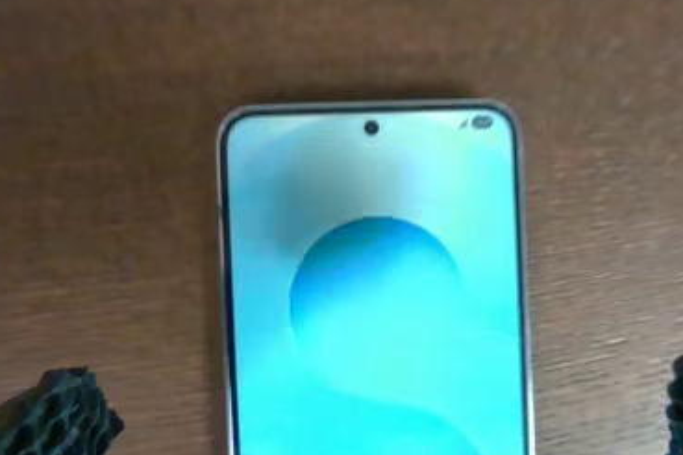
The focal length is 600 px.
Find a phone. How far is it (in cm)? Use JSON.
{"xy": [374, 213], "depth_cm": 14.0}
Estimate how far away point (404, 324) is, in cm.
14.1
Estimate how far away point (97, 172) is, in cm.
14.2
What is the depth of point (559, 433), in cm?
15.2
